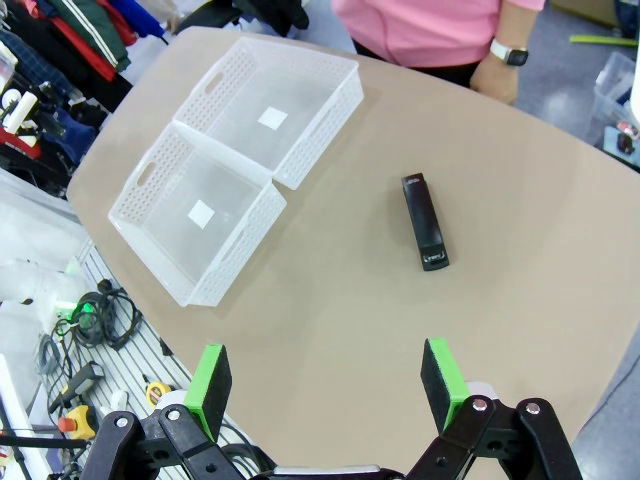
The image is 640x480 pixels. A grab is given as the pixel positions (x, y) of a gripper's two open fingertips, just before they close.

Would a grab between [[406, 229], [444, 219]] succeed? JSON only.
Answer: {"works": true}

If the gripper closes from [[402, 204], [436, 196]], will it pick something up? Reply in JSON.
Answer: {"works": true}

